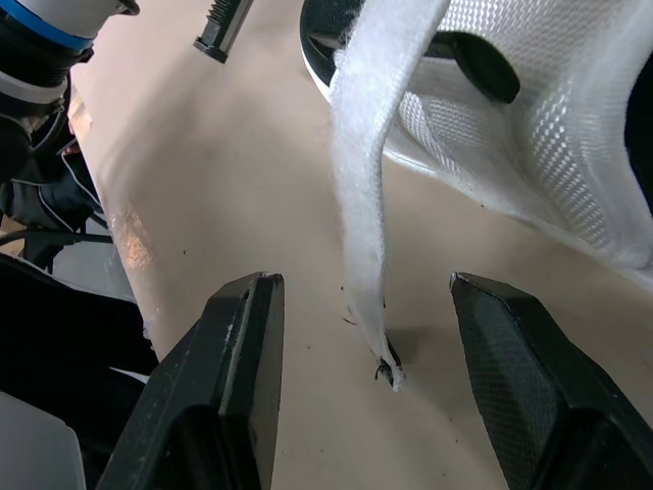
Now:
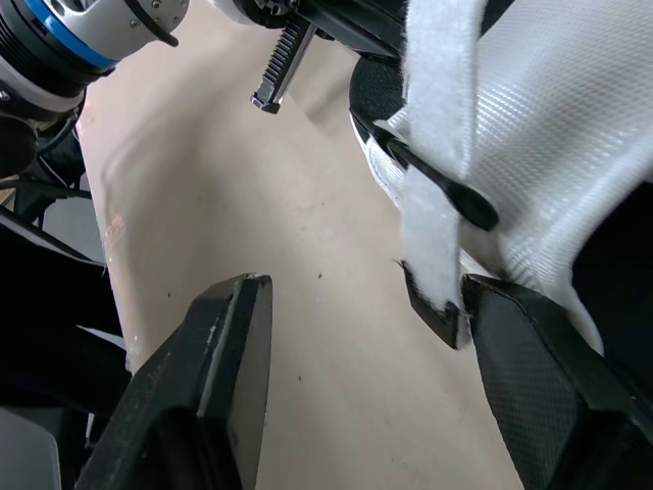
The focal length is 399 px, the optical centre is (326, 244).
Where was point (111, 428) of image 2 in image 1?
on the gripper
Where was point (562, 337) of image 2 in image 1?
on the gripper
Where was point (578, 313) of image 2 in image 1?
on the gripper
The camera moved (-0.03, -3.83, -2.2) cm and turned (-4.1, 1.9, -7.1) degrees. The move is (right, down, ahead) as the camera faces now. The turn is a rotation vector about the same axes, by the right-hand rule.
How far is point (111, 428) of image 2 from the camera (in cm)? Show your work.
In image 1: it moves with the camera, so can't triangulate
Depth: about 5.6 cm
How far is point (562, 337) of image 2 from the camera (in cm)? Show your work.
In image 1: it moves with the camera, so can't triangulate
Depth: about 6.5 cm
